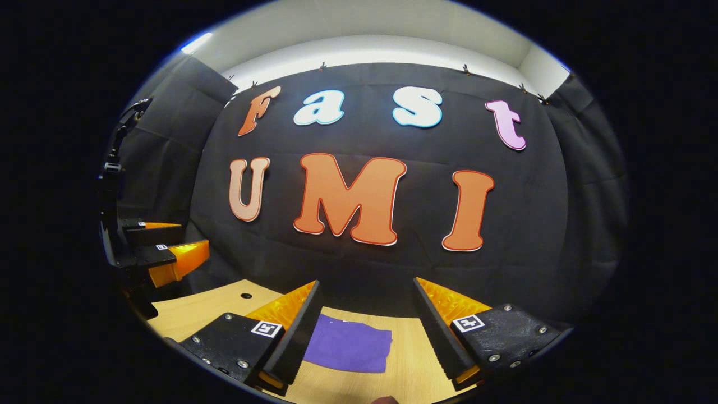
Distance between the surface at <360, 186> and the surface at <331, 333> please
571 mm

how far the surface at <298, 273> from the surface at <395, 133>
691 mm

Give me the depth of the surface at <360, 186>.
555 mm

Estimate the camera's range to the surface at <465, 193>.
514 mm

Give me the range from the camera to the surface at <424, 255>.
555 mm

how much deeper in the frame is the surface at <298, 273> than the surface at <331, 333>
184 mm

